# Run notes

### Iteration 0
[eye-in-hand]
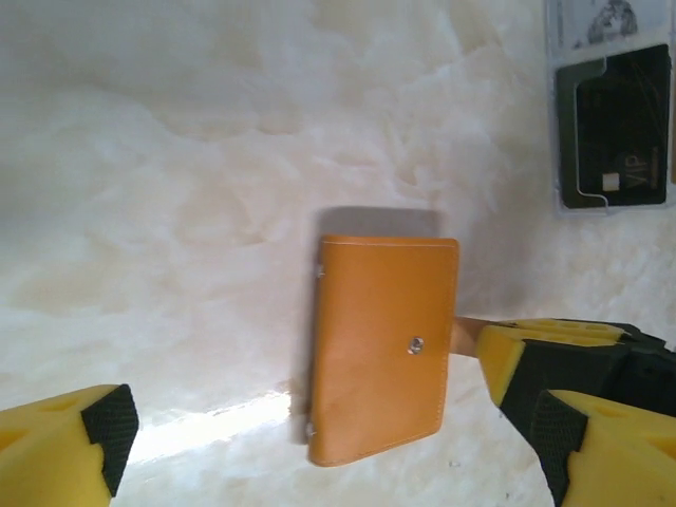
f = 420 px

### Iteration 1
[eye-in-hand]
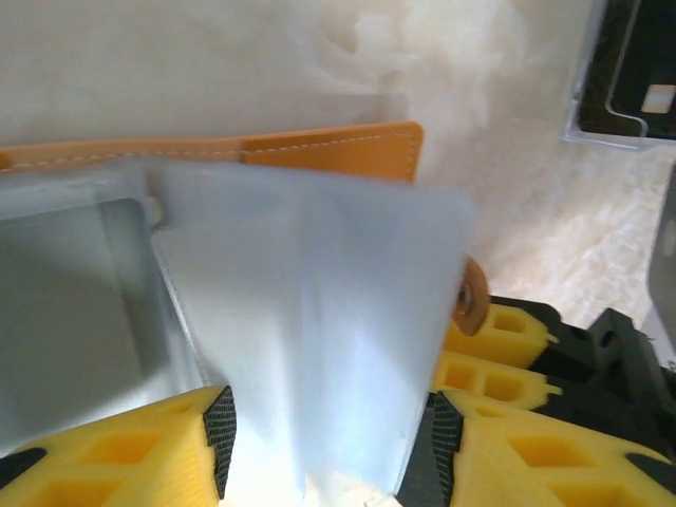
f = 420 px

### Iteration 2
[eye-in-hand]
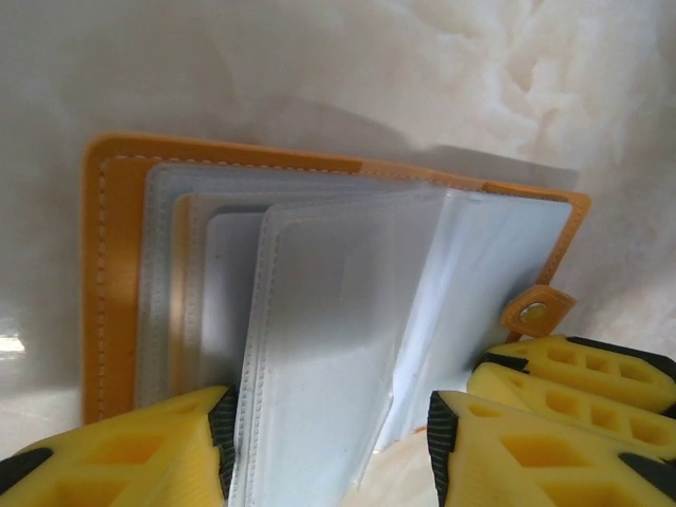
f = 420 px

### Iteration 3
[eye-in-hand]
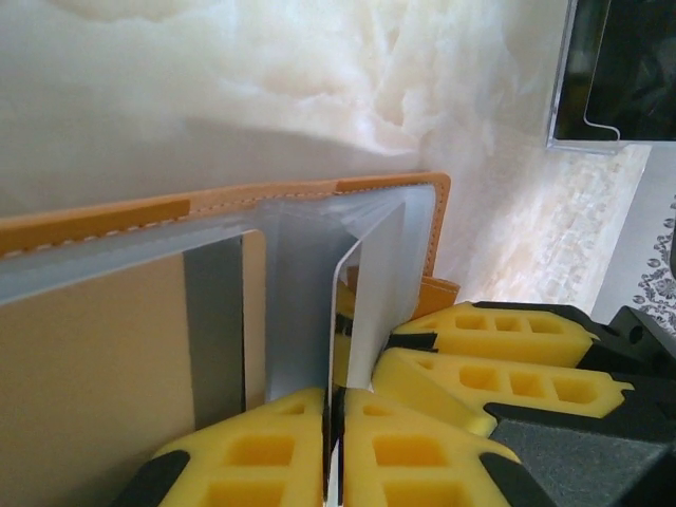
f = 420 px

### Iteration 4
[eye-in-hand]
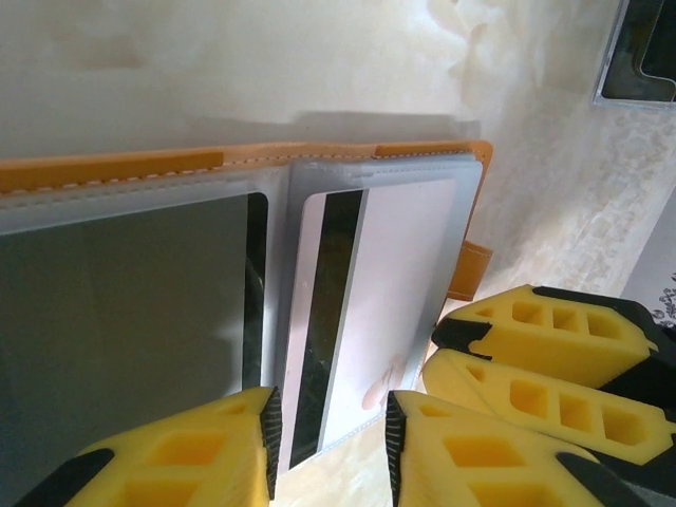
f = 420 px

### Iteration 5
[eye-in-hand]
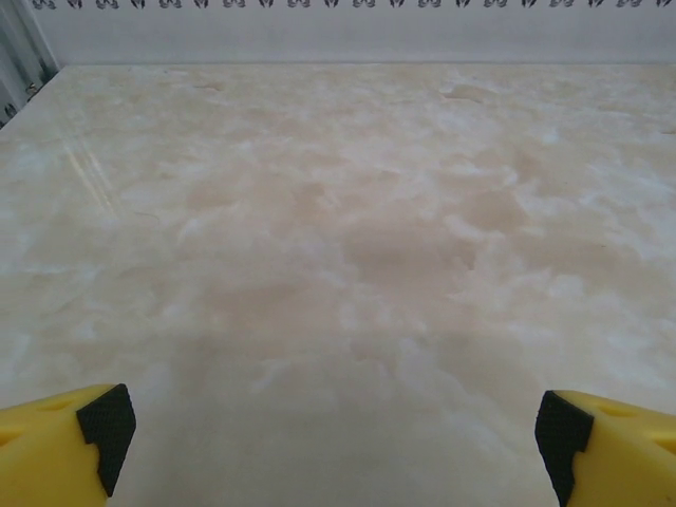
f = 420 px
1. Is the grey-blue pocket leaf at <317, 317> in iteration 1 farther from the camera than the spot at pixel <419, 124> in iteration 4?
nope
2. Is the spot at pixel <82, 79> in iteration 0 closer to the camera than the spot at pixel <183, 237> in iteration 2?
nope
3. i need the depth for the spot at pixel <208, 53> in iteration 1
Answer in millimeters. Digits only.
87
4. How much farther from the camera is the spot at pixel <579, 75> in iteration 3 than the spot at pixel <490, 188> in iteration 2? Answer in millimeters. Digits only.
60
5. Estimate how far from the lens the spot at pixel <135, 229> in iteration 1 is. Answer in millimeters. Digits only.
83
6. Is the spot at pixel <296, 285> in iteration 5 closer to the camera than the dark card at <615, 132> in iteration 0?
yep
